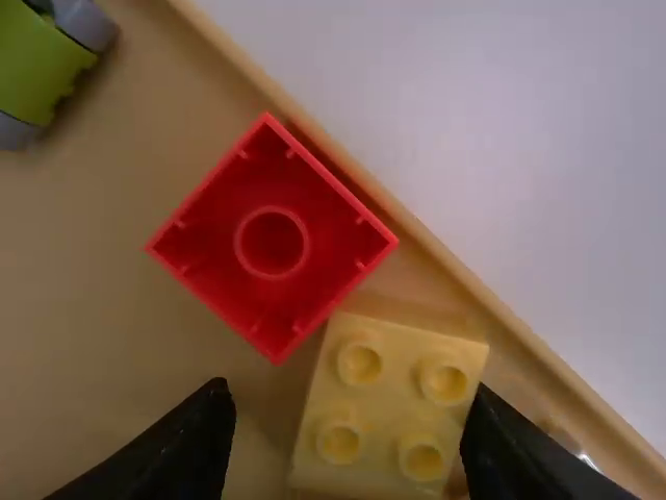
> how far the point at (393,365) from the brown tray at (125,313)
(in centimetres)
6.5cm
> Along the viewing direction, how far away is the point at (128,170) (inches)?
3.5in
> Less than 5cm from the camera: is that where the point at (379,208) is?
No
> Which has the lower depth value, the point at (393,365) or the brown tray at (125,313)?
The point at (393,365)
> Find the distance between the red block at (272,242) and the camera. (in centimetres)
7.7cm
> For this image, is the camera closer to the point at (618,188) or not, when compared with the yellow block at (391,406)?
No
